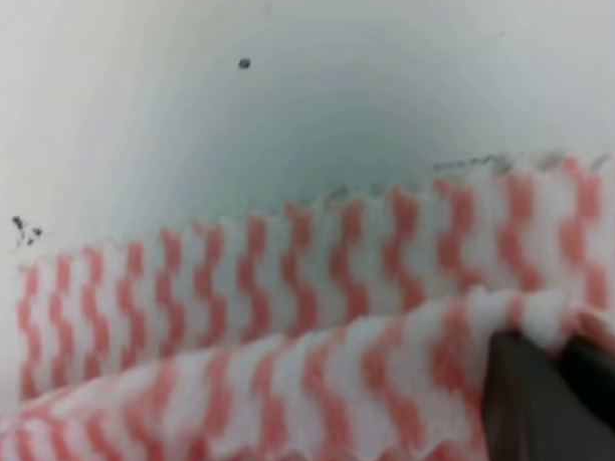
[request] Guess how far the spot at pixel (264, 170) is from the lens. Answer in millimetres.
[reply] 186 millimetres.
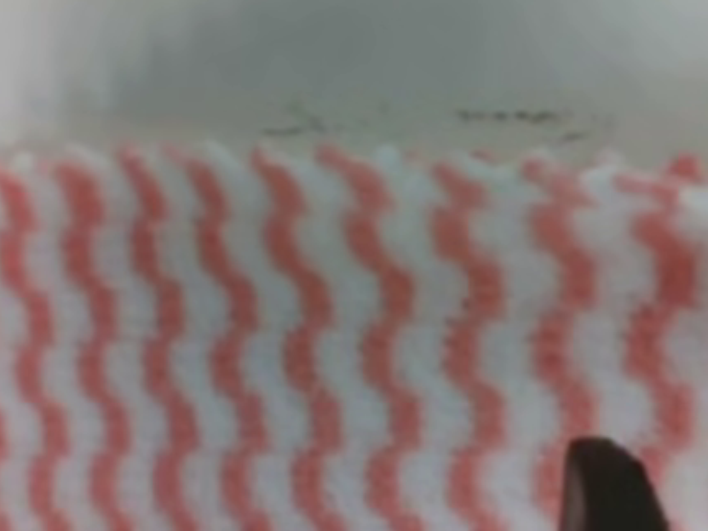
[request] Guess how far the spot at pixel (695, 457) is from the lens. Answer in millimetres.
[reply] 157 millimetres.
